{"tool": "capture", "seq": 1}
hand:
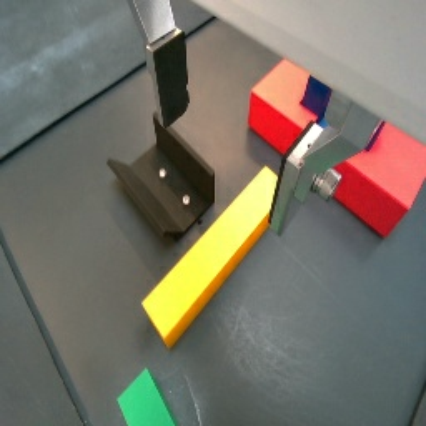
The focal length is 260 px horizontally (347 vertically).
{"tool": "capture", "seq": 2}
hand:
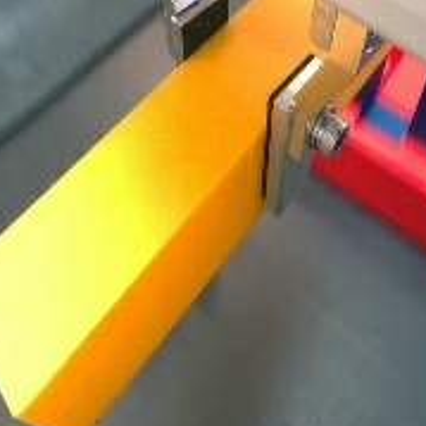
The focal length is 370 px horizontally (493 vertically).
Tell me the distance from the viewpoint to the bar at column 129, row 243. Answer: About 4.3 inches.
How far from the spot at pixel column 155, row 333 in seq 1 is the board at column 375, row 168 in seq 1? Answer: About 11.8 inches.
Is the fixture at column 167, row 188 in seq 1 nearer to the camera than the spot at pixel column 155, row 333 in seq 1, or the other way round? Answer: The spot at pixel column 155, row 333 in seq 1.
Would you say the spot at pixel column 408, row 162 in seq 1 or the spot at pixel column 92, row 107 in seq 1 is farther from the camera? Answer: The spot at pixel column 92, row 107 in seq 1.
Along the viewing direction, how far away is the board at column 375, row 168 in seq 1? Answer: About 12.4 inches.
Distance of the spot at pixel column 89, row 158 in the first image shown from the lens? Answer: About 15.6 inches.
